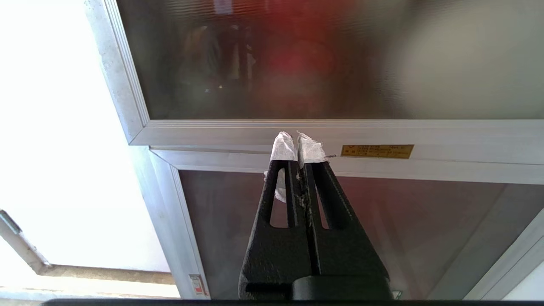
Point (532, 103) — depth, in cm?
Answer:
32.0
How far off is point (108, 33) from point (451, 39), in cm?
Answer:
37.0
Where along the depth axis is point (72, 140), counting from the camera, in cm?
Answer:
65.9
Quick sanity check: point (108, 33) more than 60 centimetres out from the camera?
Answer:
no
More than 70 centimetres between the camera and point (204, 93)?
Answer:
no
I'd like the distance from the camera to point (451, 39). Answer in cm.
Answer:
29.3
From point (532, 103), how far is point (106, 163), in cm?
Answer:
82.6
How far does the camera sit from point (43, 289), in cm?
Answer:
107.2
